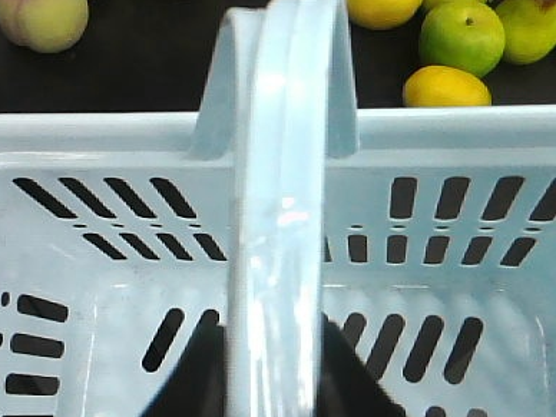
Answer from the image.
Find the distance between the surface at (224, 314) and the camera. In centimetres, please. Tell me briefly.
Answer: The camera is 35.1 centimeters from the surface at (224, 314).
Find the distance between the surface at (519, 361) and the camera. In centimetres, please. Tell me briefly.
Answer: The camera is 31.8 centimeters from the surface at (519, 361).
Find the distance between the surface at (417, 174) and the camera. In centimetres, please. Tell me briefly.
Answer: The camera is 22.5 centimeters from the surface at (417, 174).
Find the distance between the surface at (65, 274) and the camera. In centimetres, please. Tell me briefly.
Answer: The camera is 31.1 centimeters from the surface at (65, 274).
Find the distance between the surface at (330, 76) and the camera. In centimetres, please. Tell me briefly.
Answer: The camera is 11.0 centimeters from the surface at (330, 76).
